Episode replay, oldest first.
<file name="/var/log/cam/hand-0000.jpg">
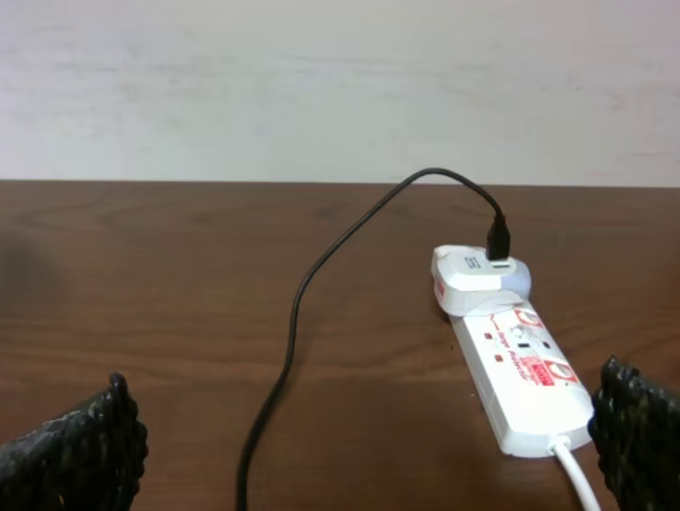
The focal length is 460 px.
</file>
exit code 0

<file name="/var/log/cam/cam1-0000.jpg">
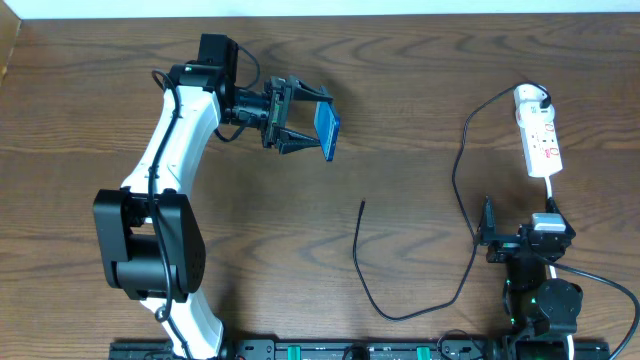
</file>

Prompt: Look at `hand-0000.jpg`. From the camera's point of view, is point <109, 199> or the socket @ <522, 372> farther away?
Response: Point <109, 199> is the farther one.

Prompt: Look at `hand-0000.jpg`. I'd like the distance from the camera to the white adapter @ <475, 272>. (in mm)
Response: 336 mm, roughly.

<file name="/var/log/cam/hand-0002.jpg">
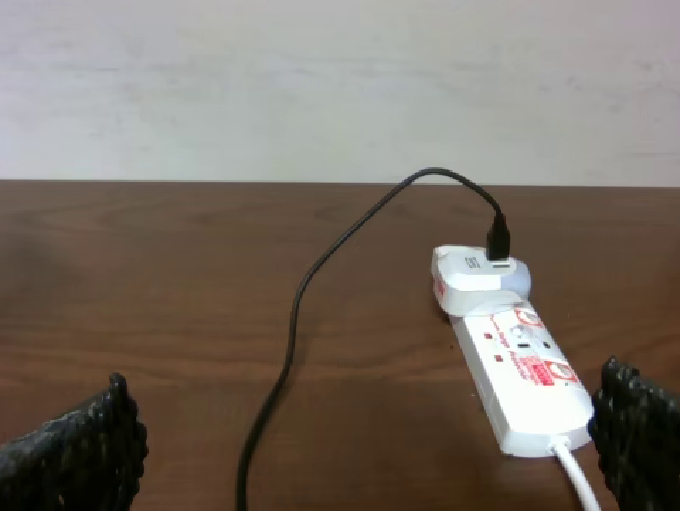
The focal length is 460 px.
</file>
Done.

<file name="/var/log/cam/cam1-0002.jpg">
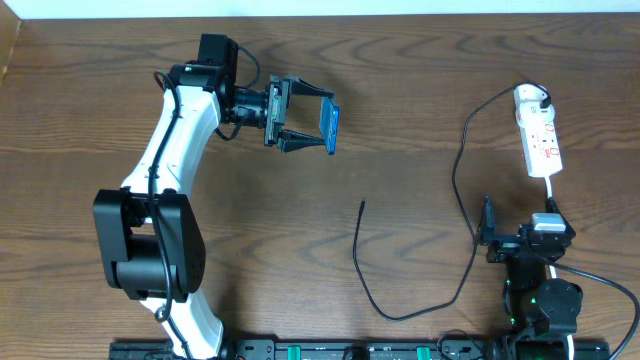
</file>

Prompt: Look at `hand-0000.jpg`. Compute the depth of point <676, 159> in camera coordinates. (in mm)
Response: The depth is 614 mm.

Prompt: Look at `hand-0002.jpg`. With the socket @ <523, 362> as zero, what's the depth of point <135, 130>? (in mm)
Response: Close to 274 mm.

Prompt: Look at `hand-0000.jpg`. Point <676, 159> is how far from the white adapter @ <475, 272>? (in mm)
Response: It comes to 482 mm.

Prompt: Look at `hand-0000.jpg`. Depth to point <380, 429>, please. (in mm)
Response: Maybe 287 mm.

